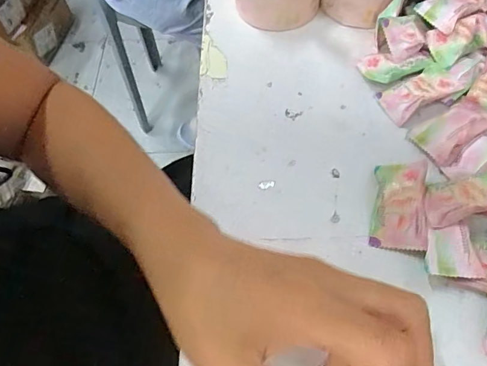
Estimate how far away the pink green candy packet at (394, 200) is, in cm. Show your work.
Edge pixels: (397, 164), (397, 250)
True size ≈ 6.1 cm
Apparent size = 250 − 164 = 86 px
Focal length ≈ 430 px
Distance = focal length × true size / apparent size = 430 × 6.1 / 86 = 30.5 cm
